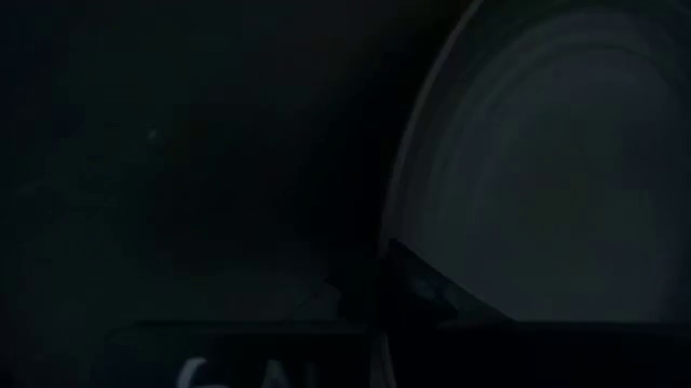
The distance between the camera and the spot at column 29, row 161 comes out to 9.9 cm.
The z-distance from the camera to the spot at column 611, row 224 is 16.3 cm.
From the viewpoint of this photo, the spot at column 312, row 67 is 11.6 cm away.
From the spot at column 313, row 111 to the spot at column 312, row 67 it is 1.4 cm.
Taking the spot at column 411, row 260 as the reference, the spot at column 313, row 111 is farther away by 3.0 cm.
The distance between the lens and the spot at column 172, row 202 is 11.0 cm.
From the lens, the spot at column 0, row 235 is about 10.0 cm away.
